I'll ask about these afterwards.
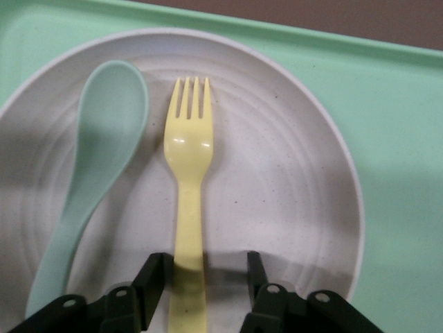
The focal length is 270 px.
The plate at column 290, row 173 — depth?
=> 15.5 centimetres.
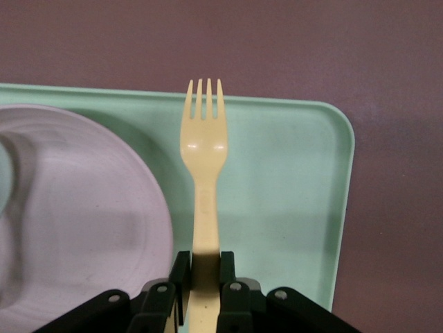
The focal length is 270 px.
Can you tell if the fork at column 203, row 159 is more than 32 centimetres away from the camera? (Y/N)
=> N.
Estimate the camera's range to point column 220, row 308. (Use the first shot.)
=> 15.7 centimetres.
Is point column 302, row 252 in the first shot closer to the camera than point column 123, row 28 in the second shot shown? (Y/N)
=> Y.
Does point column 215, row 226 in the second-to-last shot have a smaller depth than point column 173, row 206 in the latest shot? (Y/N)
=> Y.
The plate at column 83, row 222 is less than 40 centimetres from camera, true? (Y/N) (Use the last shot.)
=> Y.
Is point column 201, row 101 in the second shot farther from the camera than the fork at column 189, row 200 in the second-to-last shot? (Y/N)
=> Y.
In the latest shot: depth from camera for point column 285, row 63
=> 21.3 centimetres.
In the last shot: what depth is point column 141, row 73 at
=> 21.1 centimetres.
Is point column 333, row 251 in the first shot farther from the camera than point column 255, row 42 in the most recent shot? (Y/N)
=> N.
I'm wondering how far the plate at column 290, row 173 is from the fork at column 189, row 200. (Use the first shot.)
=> 6.0 centimetres.
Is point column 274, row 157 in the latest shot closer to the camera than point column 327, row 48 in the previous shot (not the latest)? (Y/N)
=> N.
